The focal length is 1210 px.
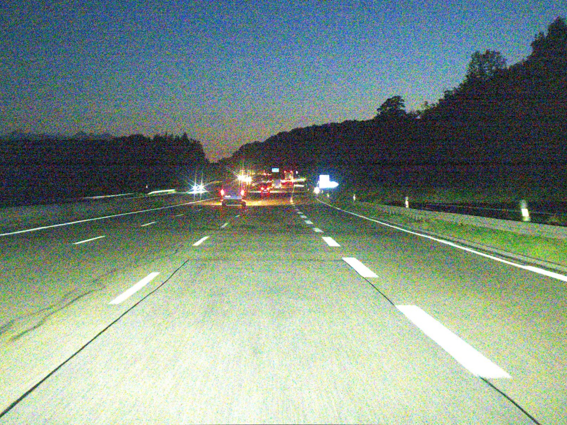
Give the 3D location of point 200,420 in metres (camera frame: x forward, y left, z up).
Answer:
(8.23, 0.56, -1.40)

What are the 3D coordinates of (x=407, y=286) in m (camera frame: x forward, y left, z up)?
(20.03, -2.05, -1.21)

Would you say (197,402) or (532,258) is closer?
(197,402)

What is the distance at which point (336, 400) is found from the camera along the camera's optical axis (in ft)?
29.6

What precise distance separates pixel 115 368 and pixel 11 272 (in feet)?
41.5

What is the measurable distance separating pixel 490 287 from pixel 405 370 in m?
9.81

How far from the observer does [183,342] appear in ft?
41.3

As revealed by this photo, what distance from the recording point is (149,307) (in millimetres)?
16237

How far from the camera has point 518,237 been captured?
33.3 metres

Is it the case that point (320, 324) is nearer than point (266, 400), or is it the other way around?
point (266, 400)

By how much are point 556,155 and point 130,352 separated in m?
65.1

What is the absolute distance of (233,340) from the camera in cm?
1269

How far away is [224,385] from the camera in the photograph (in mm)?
9749

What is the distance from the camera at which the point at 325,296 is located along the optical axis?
59.4 feet

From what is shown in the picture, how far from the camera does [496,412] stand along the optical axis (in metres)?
8.71

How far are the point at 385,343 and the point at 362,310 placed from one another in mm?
3645

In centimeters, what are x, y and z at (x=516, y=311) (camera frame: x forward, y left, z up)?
(1630, -313, -131)

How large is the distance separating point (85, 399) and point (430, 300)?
30.3ft

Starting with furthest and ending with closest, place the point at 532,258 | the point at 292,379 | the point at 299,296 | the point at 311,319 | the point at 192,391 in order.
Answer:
the point at 532,258
the point at 299,296
the point at 311,319
the point at 292,379
the point at 192,391

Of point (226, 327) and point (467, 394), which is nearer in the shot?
point (467, 394)

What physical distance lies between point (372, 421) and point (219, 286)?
37.7 ft

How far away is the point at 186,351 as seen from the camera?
11786mm

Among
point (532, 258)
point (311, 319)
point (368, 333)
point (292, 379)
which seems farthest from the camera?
point (532, 258)
